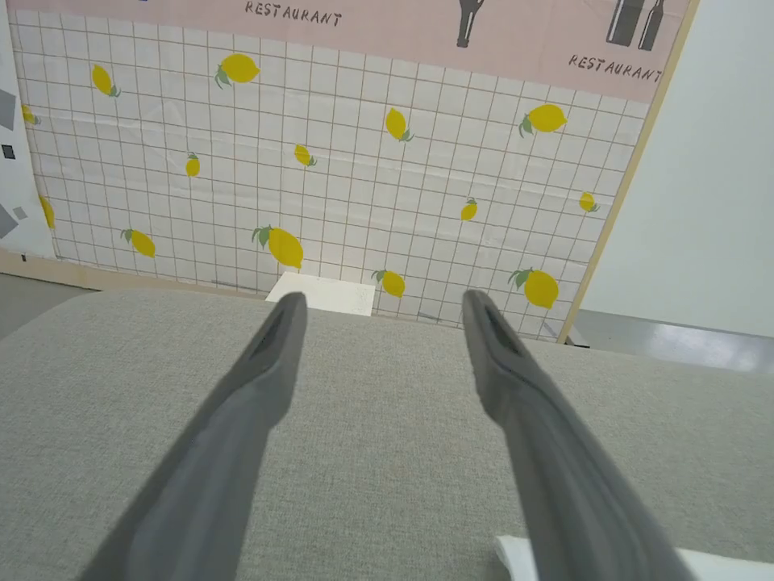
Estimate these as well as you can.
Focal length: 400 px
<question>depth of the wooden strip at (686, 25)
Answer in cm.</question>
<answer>Around 64.8 cm.</answer>
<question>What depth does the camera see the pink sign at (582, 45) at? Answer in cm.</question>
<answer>Around 67.7 cm.</answer>
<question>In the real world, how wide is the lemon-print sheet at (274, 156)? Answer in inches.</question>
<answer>Around 17.8 in.</answer>
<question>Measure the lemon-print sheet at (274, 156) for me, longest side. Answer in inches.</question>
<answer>Around 47.7 in.</answer>
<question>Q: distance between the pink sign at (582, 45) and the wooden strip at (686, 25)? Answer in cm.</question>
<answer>Around 17.5 cm.</answer>
